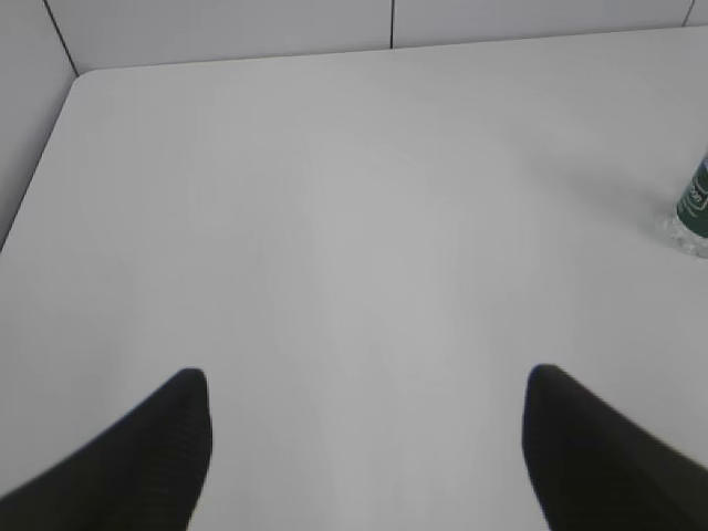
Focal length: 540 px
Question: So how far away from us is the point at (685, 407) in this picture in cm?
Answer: It's roughly 38 cm from the lens.

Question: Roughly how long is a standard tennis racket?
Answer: A standard adult tennis racket is about 69 centimetres (27 inches) long.

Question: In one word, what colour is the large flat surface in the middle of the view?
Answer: White

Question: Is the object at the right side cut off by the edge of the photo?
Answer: Yes, it is.

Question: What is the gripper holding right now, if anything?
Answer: Nothing, it's empty.

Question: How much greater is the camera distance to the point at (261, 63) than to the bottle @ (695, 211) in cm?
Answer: By about 23 cm.

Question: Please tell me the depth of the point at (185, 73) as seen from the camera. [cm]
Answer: I'd estimate 67 cm.

